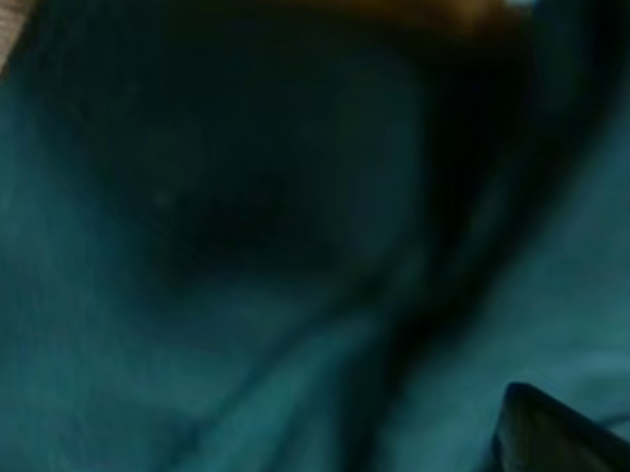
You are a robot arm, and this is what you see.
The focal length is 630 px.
Input: Shift needed to aim at the dark fabric @ column 312, row 221, excluding any forward motion in centimeters? Roughly is fine. Return JSON. Count right and down as positive.
Output: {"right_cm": 2, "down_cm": -2}
Input: Estimate depth: the dark fabric @ column 312, row 221. Answer in centimeters. Roughly is fine. Return JSON.
Output: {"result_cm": 11}
